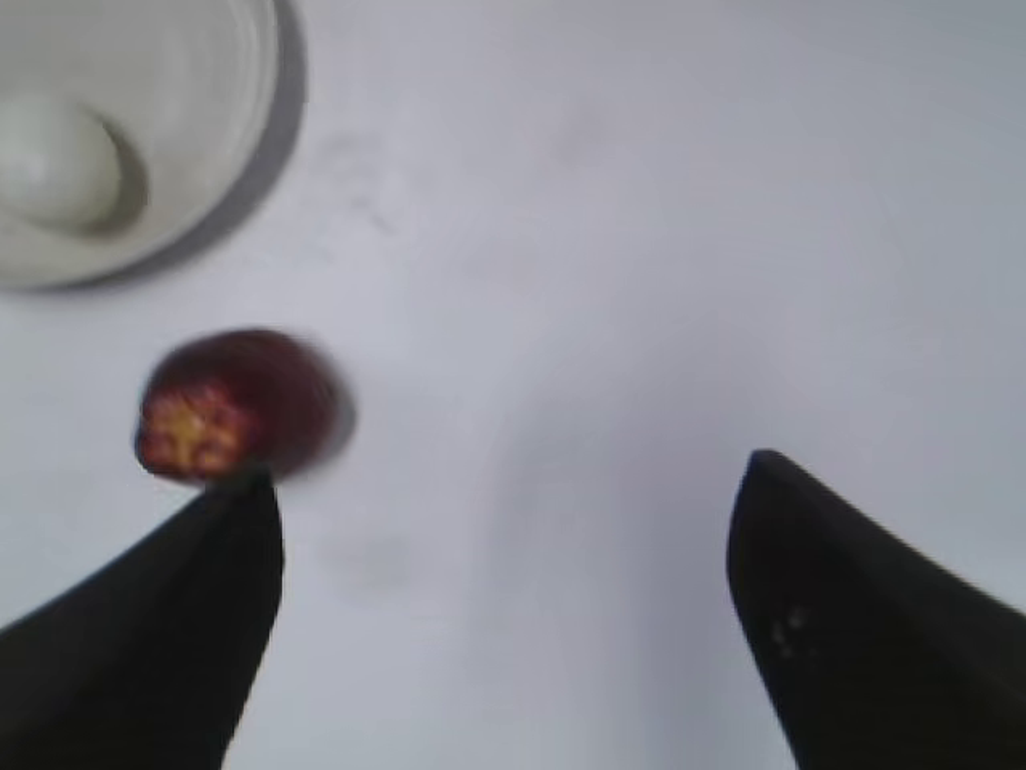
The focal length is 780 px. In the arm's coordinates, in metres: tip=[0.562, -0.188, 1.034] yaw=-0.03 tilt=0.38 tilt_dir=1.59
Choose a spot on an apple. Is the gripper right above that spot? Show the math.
Apple: pixel (230, 403)
Where the gripper would land: (510, 384)
Offset right in the image: about -0.103 m
Offset up in the image: about 0.000 m
Image right, in the arm's axes = (cos(yaw), sin(yaw)) = (cos(-0.03), sin(-0.03)) = (1.000, -0.030)
Image up, in the arm's axes = (-sin(yaw), cos(yaw)) = (0.030, 1.000)
Move = offset right * image right + offset up * image up = -0.103 * (1.000, -0.030) + 0.000 * (0.030, 1.000) = (-0.103, 0.003) m
New position = tip + move = (0.562, -0.188) + (-0.103, 0.003) = (0.459, -0.185) m
Length of the move = sqrt((-0.103)^2 + 0.003^2) = 0.103 m
Lined up (within 0.02 m)? 0.103 >= 0.02, so no
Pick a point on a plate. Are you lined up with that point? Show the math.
Plate: pixel (241, 145)
Where the gripper would land: (510, 384)
Offset right in the image: about -0.115 m
Offset up in the image: about 0.106 m
Image right, in the arm's axes = (cos(yaw), sin(yaw)) = (cos(-0.03), sin(-0.03)) = (1.000, -0.030)
Image up, in the arm's axes = (-sin(yaw), cos(yaw)) = (0.030, 1.000)
Move = offset right * image right + offset up * image up = -0.115 * (1.000, -0.030) + 0.106 * (0.030, 1.000) = (-0.112, 0.109) m
New position = tip + move = (0.562, -0.188) + (-0.112, 0.109) = (0.450, -0.079) m
Length of the move = sqrt((-0.112)^2 + 0.109^2) = 0.156 m
Lined up (within 0.02 m)? 0.156 >= 0.02, so no
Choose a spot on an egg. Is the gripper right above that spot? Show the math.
Egg: pixel (61, 164)
Where the gripper would land: (510, 384)
Offset right in the image: about -0.186 m
Offset up in the image: about 0.096 m
Image right, in the arm's axes = (cos(yaw), sin(yaw)) = (cos(-0.03), sin(-0.03)) = (1.000, -0.030)
Image up, in the arm's axes = (-sin(yaw), cos(yaw)) = (0.030, 1.000)
Move = offset right * image right + offset up * image up = -0.186 * (1.000, -0.030) + 0.096 * (0.030, 1.000) = (-0.183, 0.102) m
New position = tip + move = (0.562, -0.188) + (-0.183, 0.102) = (0.379, -0.086) m
Length of the move = sqrt((-0.183)^2 + 0.102^2) = 0.210 m
Lined up (within 0.02 m)? 0.210 >= 0.02, so no
